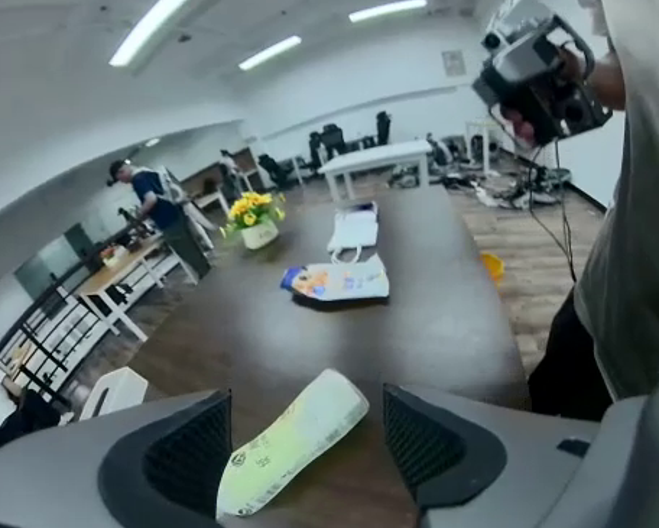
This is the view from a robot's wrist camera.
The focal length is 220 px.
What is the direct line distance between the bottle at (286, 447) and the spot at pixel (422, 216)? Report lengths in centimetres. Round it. 63cm
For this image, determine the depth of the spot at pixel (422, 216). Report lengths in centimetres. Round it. 61cm
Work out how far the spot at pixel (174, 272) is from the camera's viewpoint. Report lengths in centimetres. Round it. 307cm
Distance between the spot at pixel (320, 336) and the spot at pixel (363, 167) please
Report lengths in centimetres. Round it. 172cm
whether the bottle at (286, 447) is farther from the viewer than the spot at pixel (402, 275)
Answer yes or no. No
